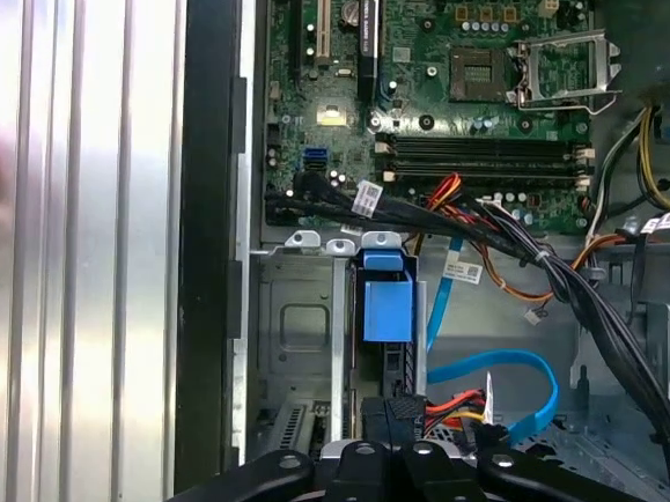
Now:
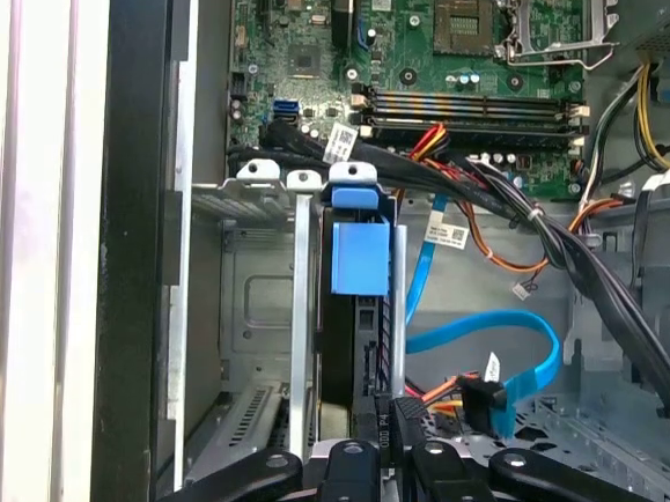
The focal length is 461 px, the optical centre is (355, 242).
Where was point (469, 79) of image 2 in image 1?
[482, 123]
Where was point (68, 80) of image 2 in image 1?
[122, 130]
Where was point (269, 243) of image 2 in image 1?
[301, 274]
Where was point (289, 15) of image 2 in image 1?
[318, 69]
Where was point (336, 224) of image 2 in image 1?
[367, 283]
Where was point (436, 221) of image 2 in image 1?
[453, 260]
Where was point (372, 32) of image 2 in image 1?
[393, 84]
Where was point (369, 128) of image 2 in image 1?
[392, 174]
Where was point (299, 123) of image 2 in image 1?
[328, 168]
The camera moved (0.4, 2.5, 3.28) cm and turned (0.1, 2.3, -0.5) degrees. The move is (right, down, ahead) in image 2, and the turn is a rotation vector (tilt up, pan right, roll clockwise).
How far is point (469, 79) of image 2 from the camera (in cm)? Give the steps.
Same point in image 1: (482, 123)
Lens distortion: small
With the camera's turn undone = (482, 123) rotated by (-0.1, -2.3, 0.5) degrees = (463, 126)
Disparity in y = 126 − 79 = 47 px
Pixels from centre = 126 − 242 = -116 px
Depth = (focal length × move down − pixels from centre × move ahead) / disparity = (461 × 2.5 − (-116) × 3.28) / 47 = (1152.5 − (-380.48)) / 47 = 1532.98 / 47 = 32.6 cm
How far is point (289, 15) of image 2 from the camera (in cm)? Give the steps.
Same point in image 1: (318, 69)
Lens distortion: small
With the camera's turn undone = (318, 69) rotated by (-0.1, -2.3, 0.5) degrees = (301, 69)
Disparity in y = 69 − 15 = 54 px
Pixels from centre = 69 − 242 = -173 px
Depth = (focal length × move down − pixels from centre × move ahead) / disparity = (461 × 2.5 − (-173) × 3.28) / 54 = (1152.5 − (-567.44)) / 54 = 1719.94 / 54 = 31.9 cm
